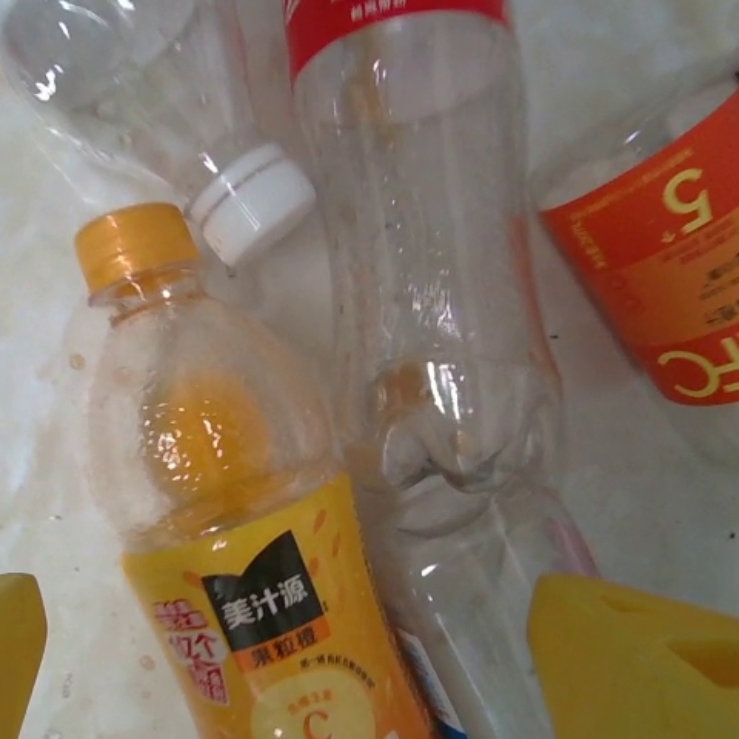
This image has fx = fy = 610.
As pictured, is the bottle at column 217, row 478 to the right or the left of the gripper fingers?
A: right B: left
B

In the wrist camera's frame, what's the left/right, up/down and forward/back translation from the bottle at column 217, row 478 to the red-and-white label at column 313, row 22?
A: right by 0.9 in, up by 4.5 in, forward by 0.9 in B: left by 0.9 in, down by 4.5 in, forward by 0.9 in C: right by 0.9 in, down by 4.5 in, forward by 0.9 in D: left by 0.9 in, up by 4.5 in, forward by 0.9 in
A

